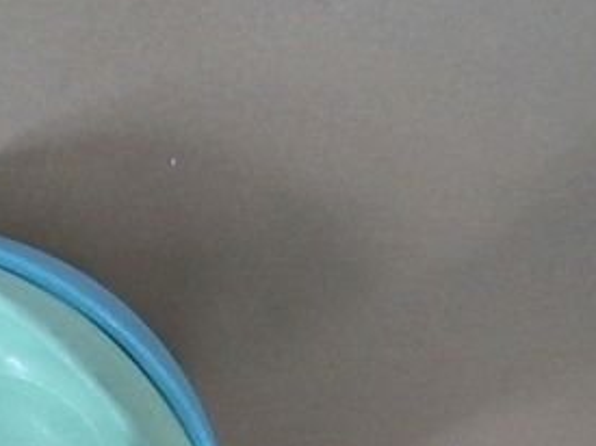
Where in the image do you see the blue bowl, and how far from the camera (in centimetres)?
[193, 421], 16.2 cm
